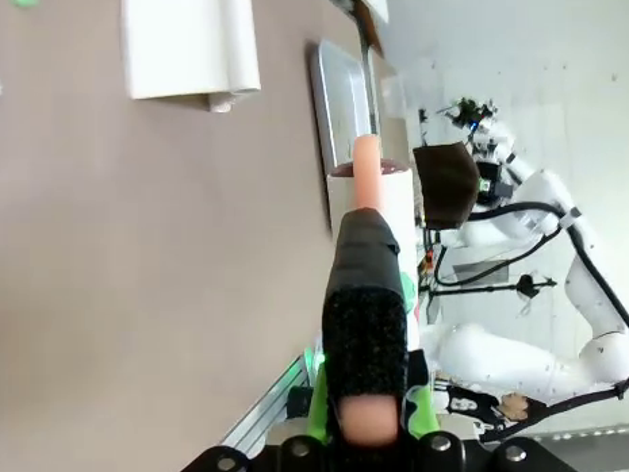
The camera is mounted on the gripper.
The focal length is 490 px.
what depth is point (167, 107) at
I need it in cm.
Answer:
About 43.3 centimetres.
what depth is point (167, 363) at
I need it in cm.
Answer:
About 41.0 centimetres.
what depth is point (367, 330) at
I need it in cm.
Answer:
About 10.0 centimetres.
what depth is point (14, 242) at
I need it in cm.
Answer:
About 27.1 centimetres.
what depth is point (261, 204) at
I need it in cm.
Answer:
About 61.0 centimetres.
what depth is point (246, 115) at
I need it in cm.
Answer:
About 58.5 centimetres.
